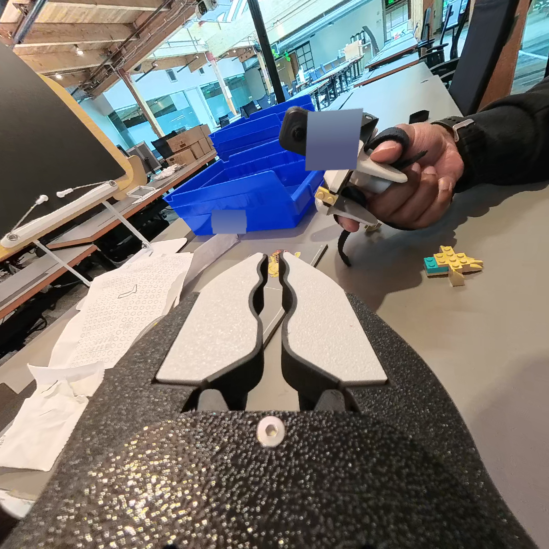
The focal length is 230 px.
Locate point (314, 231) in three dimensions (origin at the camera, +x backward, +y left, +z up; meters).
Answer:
(-0.364, -0.064, 0.068)

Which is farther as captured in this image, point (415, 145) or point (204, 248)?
point (204, 248)

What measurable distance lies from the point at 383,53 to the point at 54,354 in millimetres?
5373

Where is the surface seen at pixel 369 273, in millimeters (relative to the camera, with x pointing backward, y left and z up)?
(-254, -105, 1)

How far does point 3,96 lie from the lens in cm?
39.7

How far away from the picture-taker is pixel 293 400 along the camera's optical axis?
0.597ft

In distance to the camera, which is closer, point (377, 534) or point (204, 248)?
point (377, 534)

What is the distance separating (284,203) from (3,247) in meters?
0.463

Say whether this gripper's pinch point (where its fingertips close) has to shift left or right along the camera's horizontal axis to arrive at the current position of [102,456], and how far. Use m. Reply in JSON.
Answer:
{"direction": "left", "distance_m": 0.035}

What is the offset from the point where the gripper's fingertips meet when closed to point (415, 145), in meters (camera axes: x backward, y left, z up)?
(-0.070, -0.131, 0.108)

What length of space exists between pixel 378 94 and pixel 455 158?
166.9 centimetres

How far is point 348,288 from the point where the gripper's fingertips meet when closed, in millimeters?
135

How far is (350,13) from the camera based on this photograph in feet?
15.901

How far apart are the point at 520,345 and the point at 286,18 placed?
7.258 m

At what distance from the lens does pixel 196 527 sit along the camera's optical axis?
0.037 metres

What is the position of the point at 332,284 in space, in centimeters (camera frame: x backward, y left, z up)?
(-10.0, -2.5, -0.4)

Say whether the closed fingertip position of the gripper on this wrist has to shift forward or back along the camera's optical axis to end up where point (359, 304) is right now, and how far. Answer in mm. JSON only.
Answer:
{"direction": "back", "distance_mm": 53}

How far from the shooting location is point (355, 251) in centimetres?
29.0

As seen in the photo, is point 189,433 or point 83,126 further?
point 83,126

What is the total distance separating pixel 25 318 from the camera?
1.270 metres

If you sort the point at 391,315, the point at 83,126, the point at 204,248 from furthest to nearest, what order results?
the point at 83,126 > the point at 204,248 > the point at 391,315

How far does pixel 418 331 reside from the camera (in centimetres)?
18.7

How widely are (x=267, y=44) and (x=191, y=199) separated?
132.9 cm

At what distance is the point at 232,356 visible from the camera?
69 mm

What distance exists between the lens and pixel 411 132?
0.208 meters

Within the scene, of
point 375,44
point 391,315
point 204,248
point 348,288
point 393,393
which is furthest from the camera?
point 375,44

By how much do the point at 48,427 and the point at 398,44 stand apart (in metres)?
5.725
